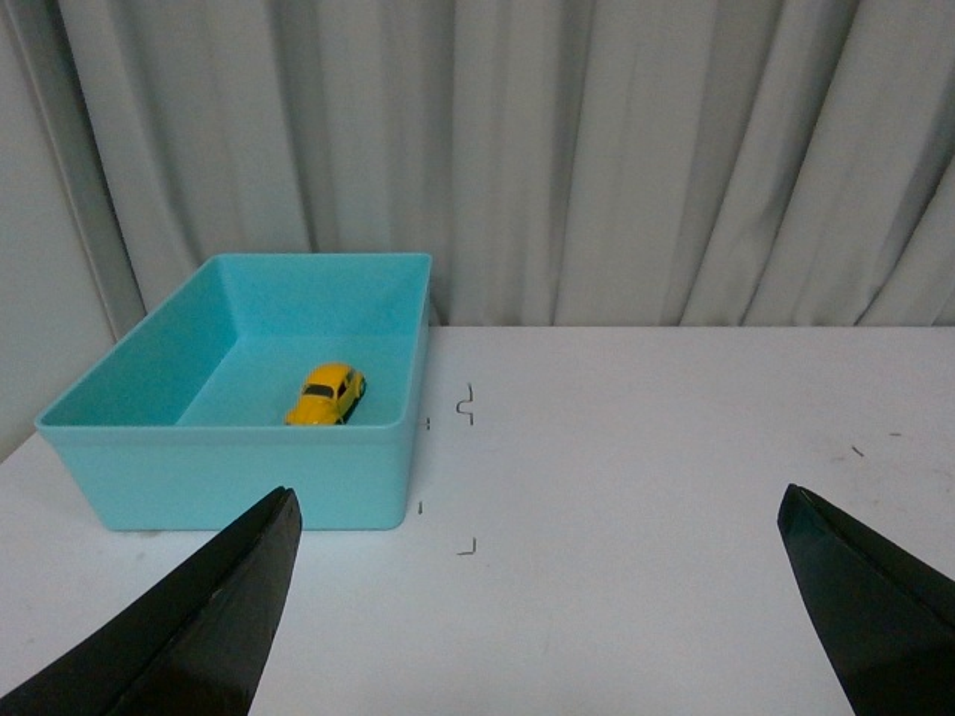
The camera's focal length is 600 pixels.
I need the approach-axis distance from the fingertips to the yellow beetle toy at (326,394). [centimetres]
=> 33.7 centimeters
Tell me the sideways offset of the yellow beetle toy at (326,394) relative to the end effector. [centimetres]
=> 13.3 centimeters to the left
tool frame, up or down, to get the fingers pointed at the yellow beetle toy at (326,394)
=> down
